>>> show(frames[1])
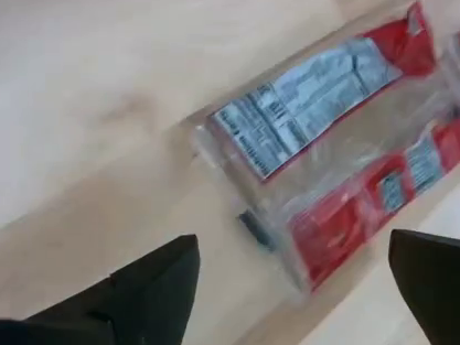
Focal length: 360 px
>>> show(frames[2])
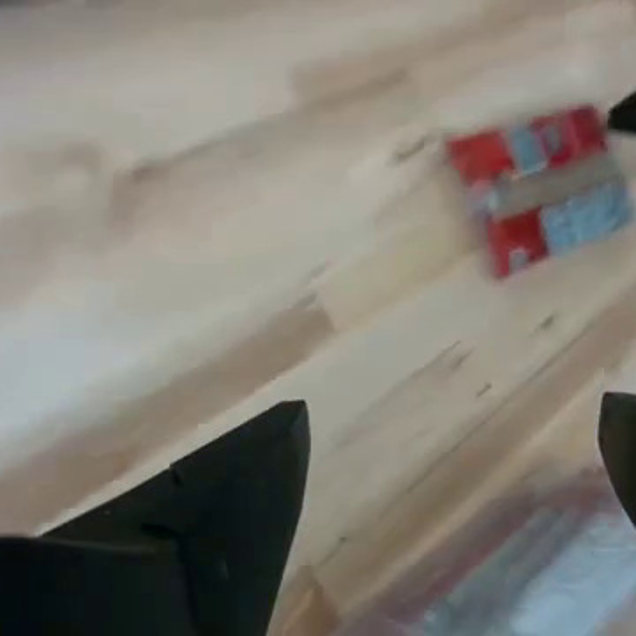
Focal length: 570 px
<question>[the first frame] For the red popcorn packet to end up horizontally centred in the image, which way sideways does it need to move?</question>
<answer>left</answer>
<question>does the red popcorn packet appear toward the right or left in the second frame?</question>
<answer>right</answer>
